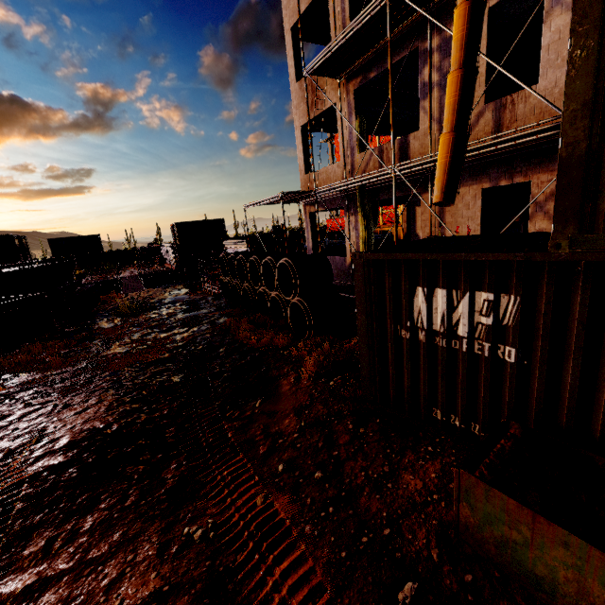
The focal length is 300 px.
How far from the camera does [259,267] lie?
10375 millimetres

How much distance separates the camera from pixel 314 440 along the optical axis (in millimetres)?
4547

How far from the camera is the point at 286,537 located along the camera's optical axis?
121 inches

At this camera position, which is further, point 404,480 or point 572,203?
point 404,480

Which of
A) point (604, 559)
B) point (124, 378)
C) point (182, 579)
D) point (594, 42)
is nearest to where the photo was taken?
point (604, 559)

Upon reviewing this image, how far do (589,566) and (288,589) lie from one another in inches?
86.9

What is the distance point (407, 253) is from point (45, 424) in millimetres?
7117

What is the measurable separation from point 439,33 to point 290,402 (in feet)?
33.6

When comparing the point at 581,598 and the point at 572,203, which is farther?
the point at 572,203

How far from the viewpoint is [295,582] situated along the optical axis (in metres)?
2.62

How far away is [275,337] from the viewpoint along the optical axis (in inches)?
328

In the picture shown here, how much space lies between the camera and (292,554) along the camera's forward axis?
9.48 ft

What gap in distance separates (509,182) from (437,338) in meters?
5.96

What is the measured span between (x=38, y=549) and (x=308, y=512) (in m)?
2.98

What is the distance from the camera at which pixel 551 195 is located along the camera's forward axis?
6.82 m

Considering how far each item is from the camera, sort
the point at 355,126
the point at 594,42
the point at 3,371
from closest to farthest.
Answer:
the point at 594,42
the point at 3,371
the point at 355,126

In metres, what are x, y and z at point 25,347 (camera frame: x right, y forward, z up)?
(-9.49, 10.35, -1.54)

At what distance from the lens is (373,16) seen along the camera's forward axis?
8.20m

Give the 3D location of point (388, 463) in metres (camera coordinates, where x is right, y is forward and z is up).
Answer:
(1.11, 3.91, -2.08)

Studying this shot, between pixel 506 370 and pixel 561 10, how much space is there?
25.2 ft

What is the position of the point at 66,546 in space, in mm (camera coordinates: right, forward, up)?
(-2561, 3285, -2654)

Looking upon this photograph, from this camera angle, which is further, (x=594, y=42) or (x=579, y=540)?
(x=594, y=42)

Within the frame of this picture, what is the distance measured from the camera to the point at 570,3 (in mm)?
5922
